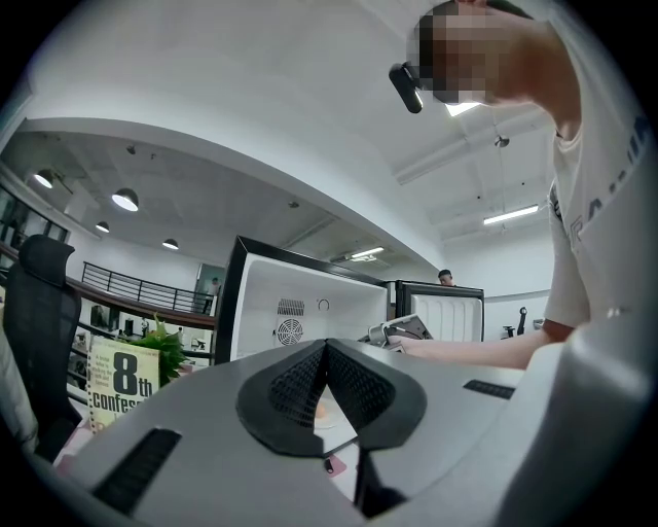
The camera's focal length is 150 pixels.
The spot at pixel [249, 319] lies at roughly 0.379 meters from the camera.
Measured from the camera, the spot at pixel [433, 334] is 0.381 meters away.
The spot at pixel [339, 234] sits 3.888 meters from the camera.
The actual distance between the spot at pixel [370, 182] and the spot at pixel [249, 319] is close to 2.293 meters.
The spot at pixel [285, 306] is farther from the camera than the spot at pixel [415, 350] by 0.257 meters.
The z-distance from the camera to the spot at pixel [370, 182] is 2.046 meters.
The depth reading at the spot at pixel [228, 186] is 2.328 meters.
